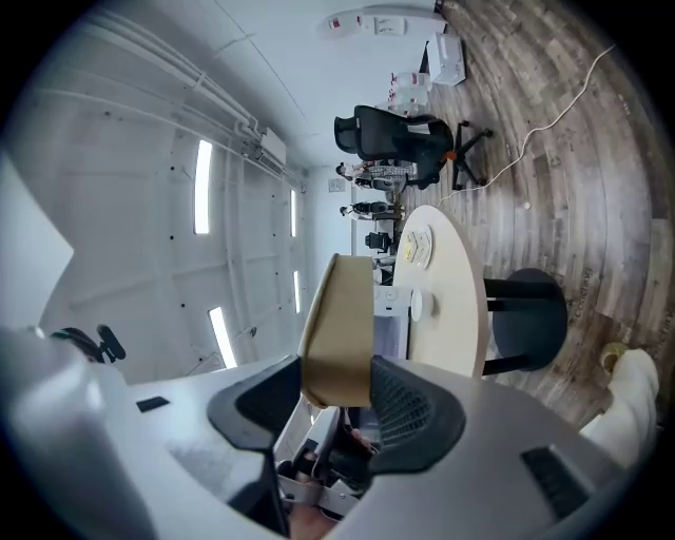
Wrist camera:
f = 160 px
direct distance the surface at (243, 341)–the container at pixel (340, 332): 3.65 metres.
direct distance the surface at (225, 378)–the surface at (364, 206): 4.01 metres.
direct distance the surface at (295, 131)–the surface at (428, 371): 4.38 metres.
